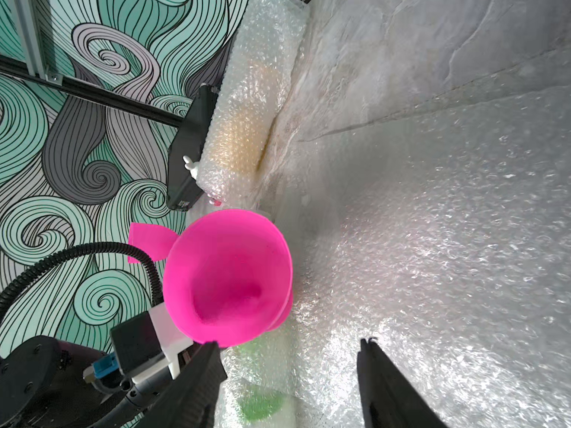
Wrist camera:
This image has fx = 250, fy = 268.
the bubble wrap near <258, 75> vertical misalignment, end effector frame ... up 0.09 m
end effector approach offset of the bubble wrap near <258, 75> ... 0.38 m
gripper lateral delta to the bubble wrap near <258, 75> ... left 0.04 m
